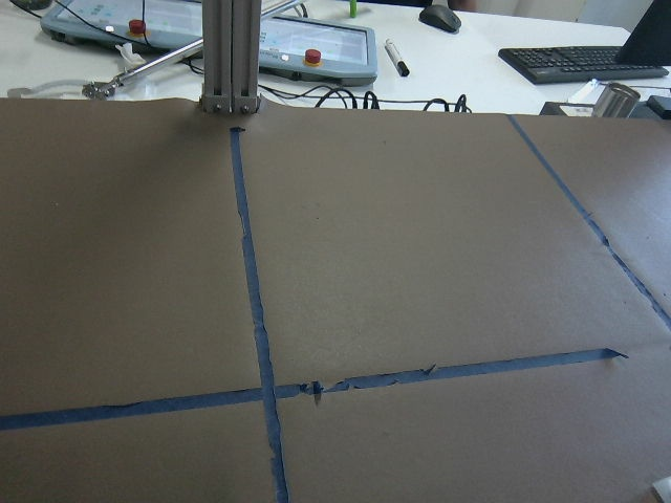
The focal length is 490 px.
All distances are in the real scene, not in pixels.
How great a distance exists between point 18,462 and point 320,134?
44.6cm

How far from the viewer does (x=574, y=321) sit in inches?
18.05

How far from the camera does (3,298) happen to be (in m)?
0.378

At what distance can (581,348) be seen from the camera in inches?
17.21

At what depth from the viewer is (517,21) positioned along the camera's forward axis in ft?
4.362

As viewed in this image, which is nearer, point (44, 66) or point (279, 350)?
point (279, 350)

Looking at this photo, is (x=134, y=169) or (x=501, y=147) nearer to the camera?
(x=134, y=169)

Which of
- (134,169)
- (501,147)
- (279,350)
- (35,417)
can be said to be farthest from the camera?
(501,147)

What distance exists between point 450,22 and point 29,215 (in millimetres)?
1074

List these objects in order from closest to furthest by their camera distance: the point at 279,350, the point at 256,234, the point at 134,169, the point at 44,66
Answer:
1. the point at 279,350
2. the point at 256,234
3. the point at 134,169
4. the point at 44,66

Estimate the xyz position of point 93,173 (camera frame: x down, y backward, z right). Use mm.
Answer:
(-81, -490, -244)

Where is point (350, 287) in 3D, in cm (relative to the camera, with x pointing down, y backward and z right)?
(3.0, -44.2, 1.3)

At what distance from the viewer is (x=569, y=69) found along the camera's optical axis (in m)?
1.090

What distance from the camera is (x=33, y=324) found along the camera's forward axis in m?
0.367

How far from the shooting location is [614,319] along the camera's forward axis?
1.536 feet

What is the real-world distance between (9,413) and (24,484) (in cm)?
5.1

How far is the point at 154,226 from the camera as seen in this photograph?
1.488 ft

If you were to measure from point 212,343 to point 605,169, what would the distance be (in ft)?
1.858

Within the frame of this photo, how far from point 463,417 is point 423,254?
17.1cm

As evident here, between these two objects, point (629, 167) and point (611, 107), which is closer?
point (629, 167)

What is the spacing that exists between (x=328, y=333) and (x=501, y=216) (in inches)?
10.43

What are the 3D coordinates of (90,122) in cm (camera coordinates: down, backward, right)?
(-14.8, -54.6, -27.5)

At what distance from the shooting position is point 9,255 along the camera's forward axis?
1.333ft
